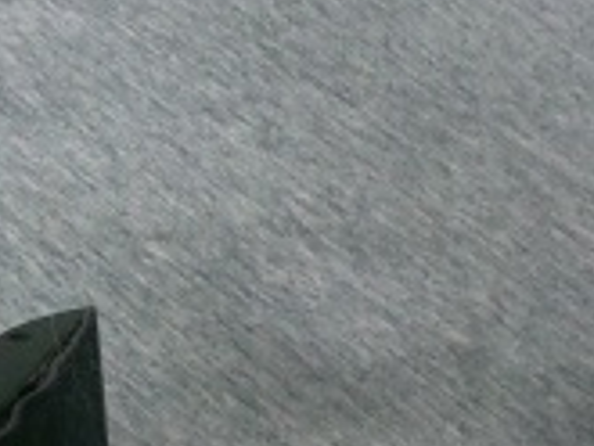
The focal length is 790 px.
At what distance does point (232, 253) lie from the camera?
12.3 centimetres

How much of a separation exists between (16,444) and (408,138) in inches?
3.28

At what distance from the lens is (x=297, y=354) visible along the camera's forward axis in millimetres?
115

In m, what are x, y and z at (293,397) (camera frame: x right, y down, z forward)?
(0.000, 0.025, 0.112)

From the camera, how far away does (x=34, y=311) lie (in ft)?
0.390

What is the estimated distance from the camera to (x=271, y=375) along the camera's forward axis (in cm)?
11.3

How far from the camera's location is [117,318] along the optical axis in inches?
4.66

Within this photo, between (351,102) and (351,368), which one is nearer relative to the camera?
(351,368)

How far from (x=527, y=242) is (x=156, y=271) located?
0.058m

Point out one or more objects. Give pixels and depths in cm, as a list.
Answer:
- grey hat (376, 142): 13.2 cm

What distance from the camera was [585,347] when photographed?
0.376 ft

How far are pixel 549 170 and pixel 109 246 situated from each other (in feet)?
0.236

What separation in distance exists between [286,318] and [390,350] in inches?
0.65

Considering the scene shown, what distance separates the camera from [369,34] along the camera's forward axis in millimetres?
141

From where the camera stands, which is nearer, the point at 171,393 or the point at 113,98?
the point at 171,393

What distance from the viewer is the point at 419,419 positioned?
0.110 meters

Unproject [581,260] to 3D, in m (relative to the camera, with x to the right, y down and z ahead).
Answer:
(0.045, 0.006, 0.121)
